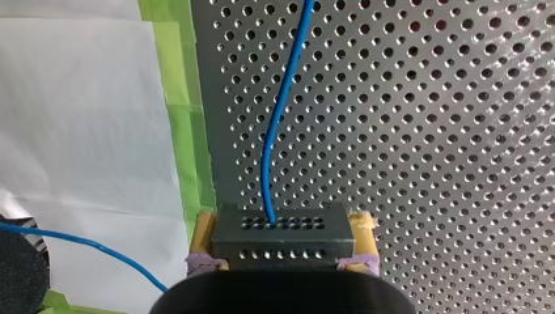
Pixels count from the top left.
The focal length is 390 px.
Operator: How far does the counter located at (x=424, y=131) lie from the point of view of this shot (mm)? Return JSON.
Robot: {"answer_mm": 364}
Operator: what depth is pixel (x=172, y=279) at
Use mm. Return JSON.
Robot: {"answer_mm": 544}
Operator: Quick one: pixel (x=494, y=121) nearer the lens than pixel (x=186, y=179)? Return JSON.
Robot: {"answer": true}
Operator: Guess how far pixel (x=450, y=244) is from the lens. Use mm. Return JSON.
Robot: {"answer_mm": 418}
Operator: I'm wondering how far the counter located at (x=424, y=131) is from pixel (x=22, y=216). Use mm. Return JSON.
Robot: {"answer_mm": 571}
Operator: Is pixel (x=96, y=28) nearer than 530 millimetres to the camera or not? Return JSON.
Robot: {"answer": true}
Operator: How much extra distance from the camera does pixel (x=22, y=216) have compared with pixel (x=75, y=139) (mm)? Return JSON.
Robot: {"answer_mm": 112}
